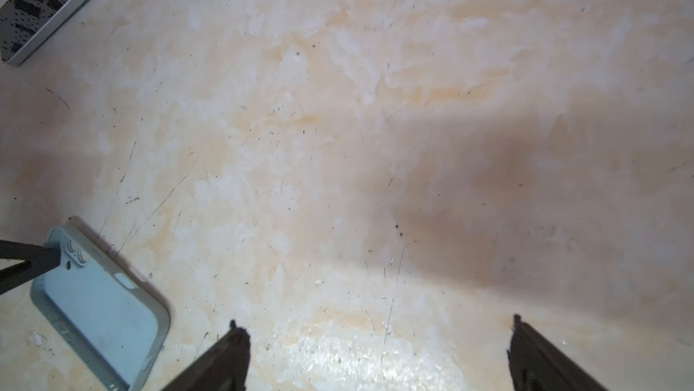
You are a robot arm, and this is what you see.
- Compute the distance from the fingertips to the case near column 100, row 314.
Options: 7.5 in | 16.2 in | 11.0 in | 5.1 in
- 11.0 in
